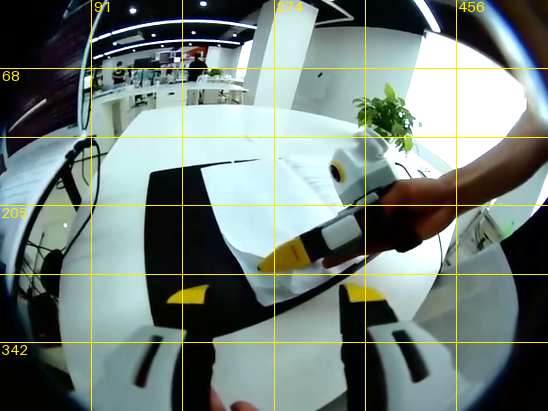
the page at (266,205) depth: 0.295 metres
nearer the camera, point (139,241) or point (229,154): Point (139,241)
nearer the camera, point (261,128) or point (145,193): Point (145,193)
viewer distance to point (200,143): 0.440 metres
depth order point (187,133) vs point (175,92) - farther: Point (175,92)
